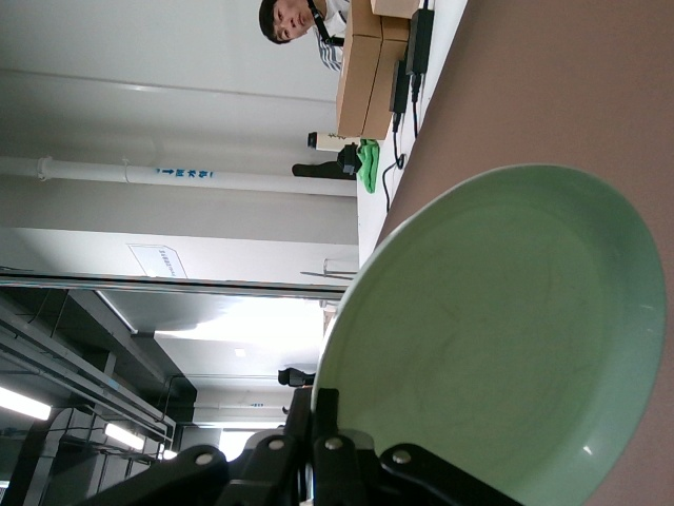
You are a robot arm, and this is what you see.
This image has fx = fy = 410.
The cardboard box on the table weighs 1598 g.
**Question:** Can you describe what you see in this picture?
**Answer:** A sideways view of an indoor space shows a large dish close to a black gripper, with a brown surface, boxes, cables, a person and ceiling lights beyond.

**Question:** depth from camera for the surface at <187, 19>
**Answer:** 2.35 metres

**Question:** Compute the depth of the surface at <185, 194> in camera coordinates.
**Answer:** 3.04 metres

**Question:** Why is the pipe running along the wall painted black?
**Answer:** The pipe isn't black; it is white.

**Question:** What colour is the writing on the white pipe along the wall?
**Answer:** The writing on the pipe is blue.

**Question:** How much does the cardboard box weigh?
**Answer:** 1598 g

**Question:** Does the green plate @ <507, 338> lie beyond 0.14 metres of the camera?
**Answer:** yep

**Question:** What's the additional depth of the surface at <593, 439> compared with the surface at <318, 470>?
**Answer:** 0.10 metres

